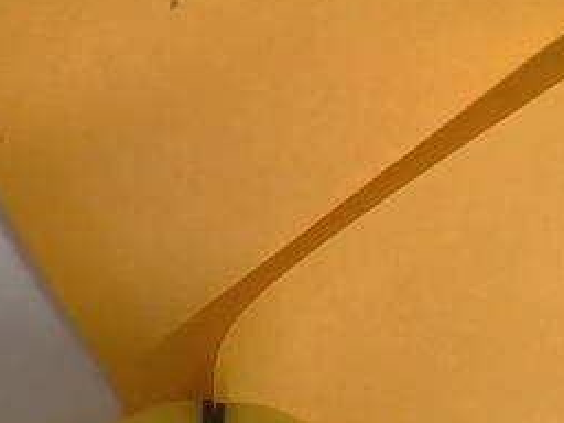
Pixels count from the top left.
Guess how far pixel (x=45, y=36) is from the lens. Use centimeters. It's about 8.9cm away.
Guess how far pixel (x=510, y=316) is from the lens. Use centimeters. It's about 10.8cm away.
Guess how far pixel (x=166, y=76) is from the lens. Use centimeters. It's about 9.3cm away.
